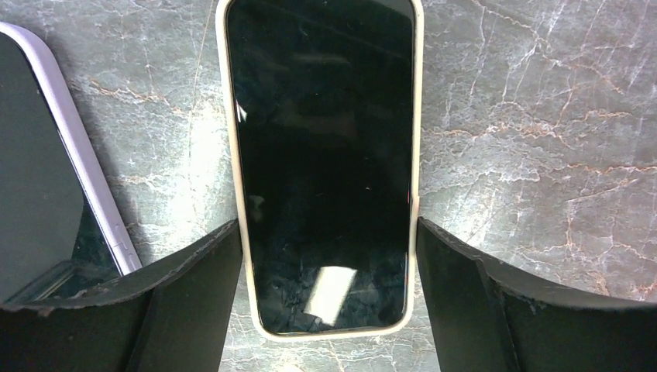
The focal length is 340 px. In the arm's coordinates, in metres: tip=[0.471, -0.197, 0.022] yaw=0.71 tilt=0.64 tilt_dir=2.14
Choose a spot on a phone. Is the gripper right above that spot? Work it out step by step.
Phone: at (320, 57)
Where the gripper would land: (329, 228)
Offset right in the image ~ -0.004 m
Offset up in the image ~ 0.071 m
Image right, in the arm's axes = (cos(yaw), sin(yaw)) = (cos(0.71), sin(0.71)) = (0.758, 0.652)
Image up, in the arm's axes = (-sin(yaw), cos(yaw)) = (-0.652, 0.758)
Move = offset right * image right + offset up * image up = -0.004 * (0.758, 0.652) + 0.071 * (-0.652, 0.758) = (-0.049, 0.051) m
Target = tip + move = (0.471, -0.197) + (-0.049, 0.051) = (0.422, -0.146) m
Distance to move = sqrt((-0.049)**2 + 0.051**2) = 0.071 m
Lined up (within 0.02 m)? 0.071 >= 0.02, so no
